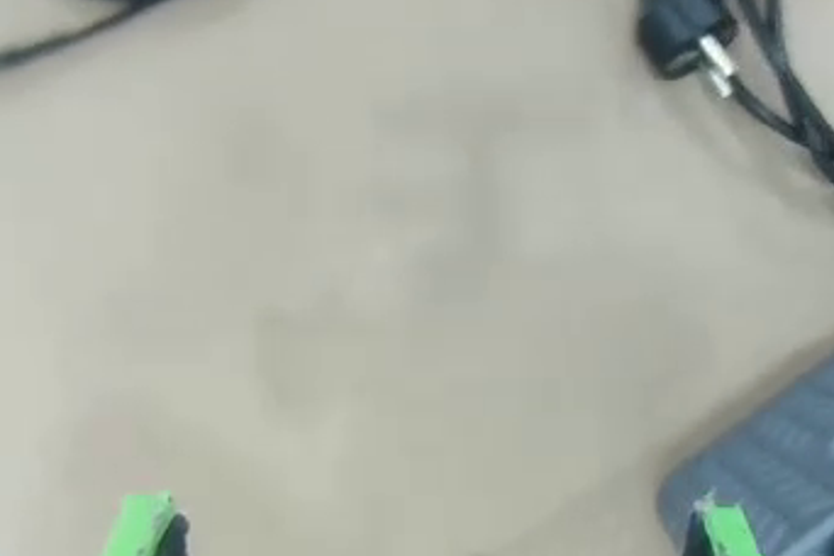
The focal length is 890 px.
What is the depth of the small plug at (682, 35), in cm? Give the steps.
Real span ≈ 3.7 cm
Edges: (643, 49), (733, 19)
Apparent span = √((733 − 643)² + (49 − 19)²) = 95 px
Depth = focal length × real span / apparent span = 890 × 3.7 / 95 = 34.7 cm
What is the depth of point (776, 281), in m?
0.36
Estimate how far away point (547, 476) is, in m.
0.36
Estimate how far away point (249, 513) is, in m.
0.35
